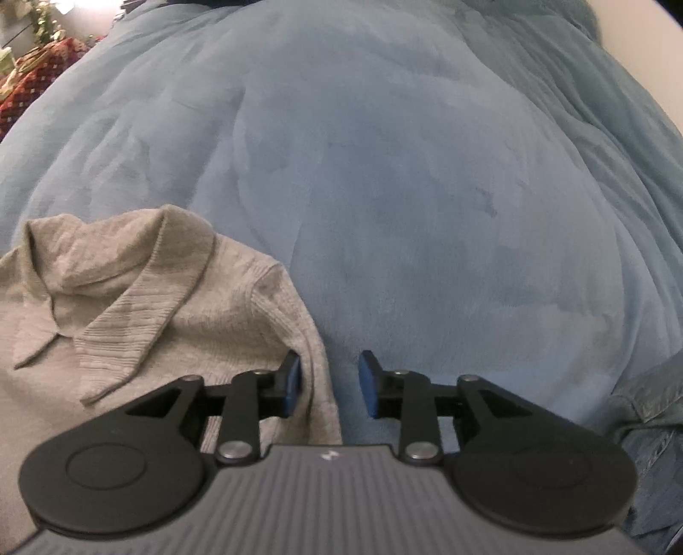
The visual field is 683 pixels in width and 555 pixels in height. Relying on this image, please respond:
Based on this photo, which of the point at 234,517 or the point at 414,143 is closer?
the point at 234,517

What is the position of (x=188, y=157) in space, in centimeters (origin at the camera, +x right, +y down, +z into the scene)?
(-16.5, -14.3, 30.7)

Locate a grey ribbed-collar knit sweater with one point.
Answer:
[140, 308]

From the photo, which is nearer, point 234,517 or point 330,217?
point 234,517

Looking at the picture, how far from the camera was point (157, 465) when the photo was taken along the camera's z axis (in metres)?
0.054

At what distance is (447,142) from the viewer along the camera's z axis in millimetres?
293

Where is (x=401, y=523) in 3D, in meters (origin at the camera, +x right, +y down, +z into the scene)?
(0.011, 0.043, 0.045)

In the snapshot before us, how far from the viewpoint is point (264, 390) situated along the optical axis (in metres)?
0.107

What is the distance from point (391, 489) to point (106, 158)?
1.578 feet

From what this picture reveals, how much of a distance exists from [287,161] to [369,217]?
100 mm

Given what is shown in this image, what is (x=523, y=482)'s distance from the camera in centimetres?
4.9

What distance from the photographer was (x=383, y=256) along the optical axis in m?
0.237

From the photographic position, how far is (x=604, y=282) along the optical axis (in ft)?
0.848

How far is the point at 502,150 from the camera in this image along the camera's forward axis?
289 mm

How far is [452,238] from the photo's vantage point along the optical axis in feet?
0.824

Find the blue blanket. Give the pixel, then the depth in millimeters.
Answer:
(406, 192), 262 millimeters

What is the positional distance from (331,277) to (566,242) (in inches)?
9.42

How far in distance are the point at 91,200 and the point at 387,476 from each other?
0.420m

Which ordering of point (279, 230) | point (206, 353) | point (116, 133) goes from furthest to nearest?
point (116, 133)
point (279, 230)
point (206, 353)
